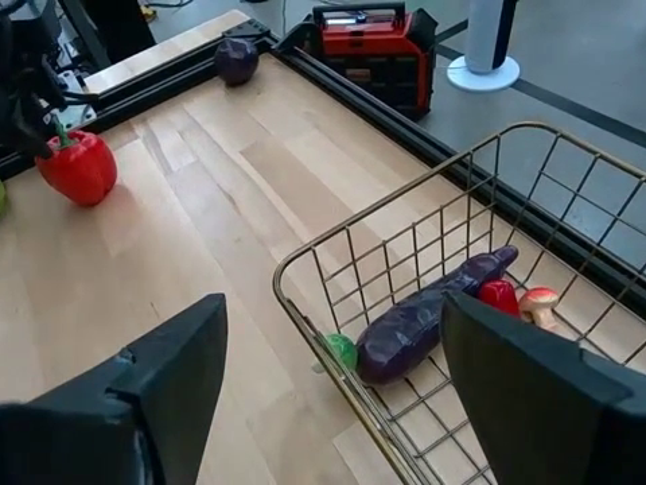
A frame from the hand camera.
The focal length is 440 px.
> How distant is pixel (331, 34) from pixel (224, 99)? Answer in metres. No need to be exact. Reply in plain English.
The real-world distance between pixel (224, 99) and pixel (331, 34) is approximately 1.14 metres.
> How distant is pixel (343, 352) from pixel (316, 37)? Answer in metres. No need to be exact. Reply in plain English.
The real-world distance between pixel (316, 37) and pixel (343, 352) is approximately 0.54 metres.
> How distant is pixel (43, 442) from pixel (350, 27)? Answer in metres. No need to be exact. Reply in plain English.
The real-world distance between pixel (350, 27) and pixel (43, 442) is approximately 1.78 metres.
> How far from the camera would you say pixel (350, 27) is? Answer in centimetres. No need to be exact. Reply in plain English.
Measured from the camera, pixel (350, 27) is 162 centimetres away.
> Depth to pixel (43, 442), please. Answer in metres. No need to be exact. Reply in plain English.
Measured from the camera, pixel (43, 442) is 0.04 metres away.
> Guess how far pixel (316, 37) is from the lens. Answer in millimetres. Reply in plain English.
Pixel (316, 37) appears at a camera distance of 666 millimetres.
